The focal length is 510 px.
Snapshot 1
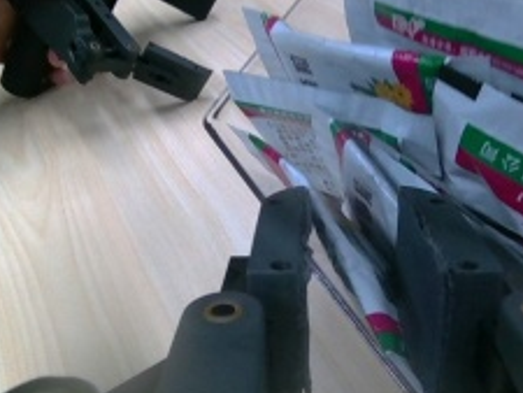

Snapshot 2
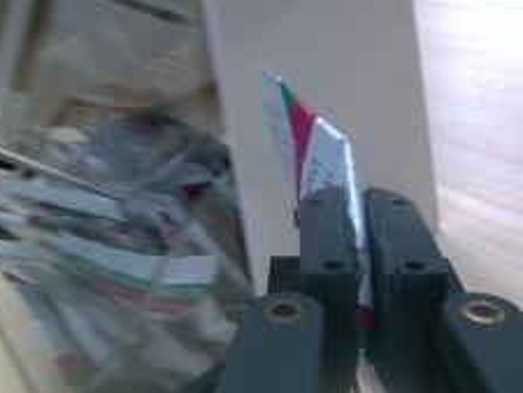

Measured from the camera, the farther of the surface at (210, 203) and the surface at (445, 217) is the surface at (445, 217).
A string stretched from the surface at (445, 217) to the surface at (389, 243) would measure 20.9 cm.
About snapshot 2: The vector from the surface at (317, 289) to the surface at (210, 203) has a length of 9.6 cm.
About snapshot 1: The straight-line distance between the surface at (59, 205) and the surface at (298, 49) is 19.5 cm.
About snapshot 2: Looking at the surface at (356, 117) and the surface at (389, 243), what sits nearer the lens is the surface at (389, 243).
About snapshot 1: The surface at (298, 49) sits 13.1 cm from the camera.
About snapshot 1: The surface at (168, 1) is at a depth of 36.5 cm.
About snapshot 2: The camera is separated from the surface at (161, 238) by 18.6 cm.
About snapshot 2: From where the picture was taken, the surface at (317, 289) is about 7.6 cm away.
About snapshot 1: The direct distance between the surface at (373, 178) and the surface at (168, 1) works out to 31.0 cm.
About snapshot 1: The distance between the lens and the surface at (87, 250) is 25.5 cm.
